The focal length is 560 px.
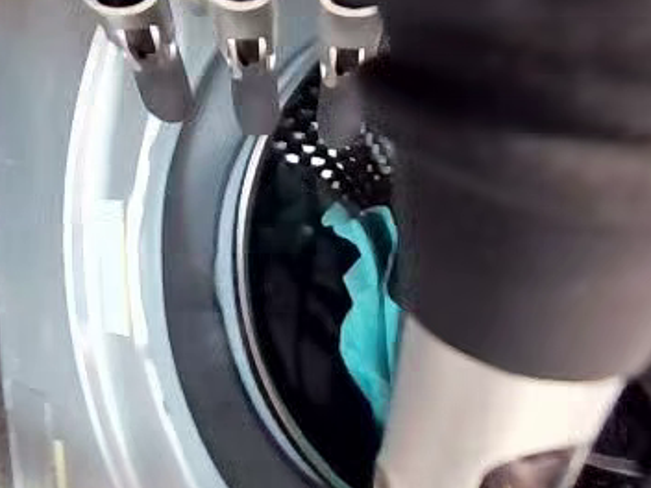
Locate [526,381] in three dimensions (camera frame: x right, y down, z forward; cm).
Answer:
(2.4, 1.7, 6.9)

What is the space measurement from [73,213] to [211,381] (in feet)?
0.491

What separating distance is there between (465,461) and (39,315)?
41.5 centimetres

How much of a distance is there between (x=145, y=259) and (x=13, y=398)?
22.4 cm

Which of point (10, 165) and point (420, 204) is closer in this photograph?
point (420, 204)

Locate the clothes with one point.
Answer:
[359,309]

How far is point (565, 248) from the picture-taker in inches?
2.38

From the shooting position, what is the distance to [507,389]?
7.0cm

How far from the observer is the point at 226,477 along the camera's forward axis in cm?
31.0

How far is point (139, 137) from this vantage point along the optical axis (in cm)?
33.8

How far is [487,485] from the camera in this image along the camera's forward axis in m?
0.080

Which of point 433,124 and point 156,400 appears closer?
point 433,124

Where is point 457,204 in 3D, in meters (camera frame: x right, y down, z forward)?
(0.015, -0.005, 0.063)

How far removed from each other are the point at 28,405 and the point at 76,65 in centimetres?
26.9

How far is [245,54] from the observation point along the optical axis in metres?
0.148

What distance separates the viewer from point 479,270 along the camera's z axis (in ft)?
0.217

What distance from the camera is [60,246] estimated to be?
390 millimetres

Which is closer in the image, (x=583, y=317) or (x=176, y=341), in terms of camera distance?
(x=583, y=317)
